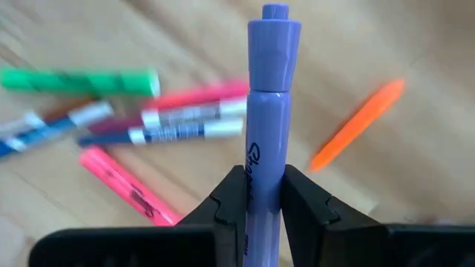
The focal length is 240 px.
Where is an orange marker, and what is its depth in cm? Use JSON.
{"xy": [387, 96], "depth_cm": 19.0}
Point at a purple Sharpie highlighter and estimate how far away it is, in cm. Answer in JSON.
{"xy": [272, 30], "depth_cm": 8.0}
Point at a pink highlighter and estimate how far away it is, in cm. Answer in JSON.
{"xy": [96, 160], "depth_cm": 19.1}
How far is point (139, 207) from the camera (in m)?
0.196
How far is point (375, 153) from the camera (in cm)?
19.7
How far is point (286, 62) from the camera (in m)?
0.084
